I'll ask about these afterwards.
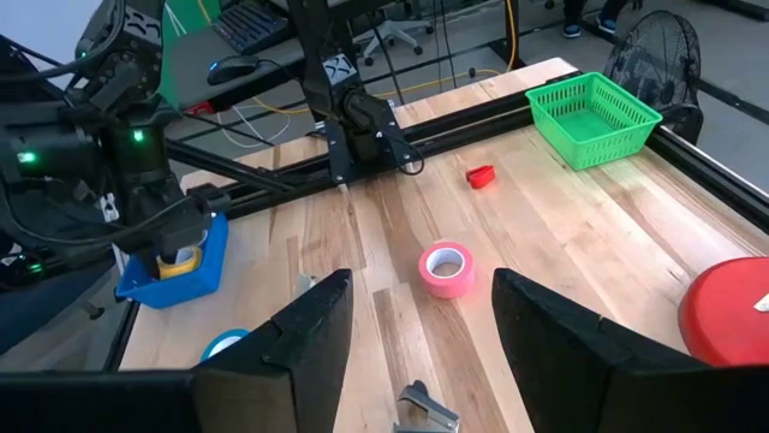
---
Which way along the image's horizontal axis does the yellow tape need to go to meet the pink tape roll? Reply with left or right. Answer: right
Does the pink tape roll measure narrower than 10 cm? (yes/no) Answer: yes
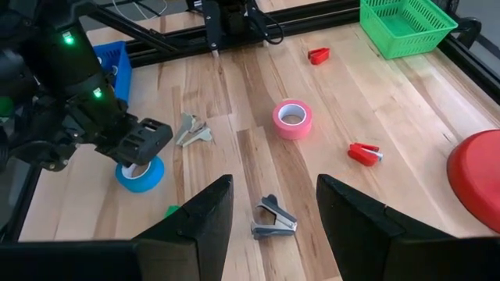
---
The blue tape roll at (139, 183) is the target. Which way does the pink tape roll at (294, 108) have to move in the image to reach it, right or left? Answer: left
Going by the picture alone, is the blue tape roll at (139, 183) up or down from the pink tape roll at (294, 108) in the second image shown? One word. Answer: down
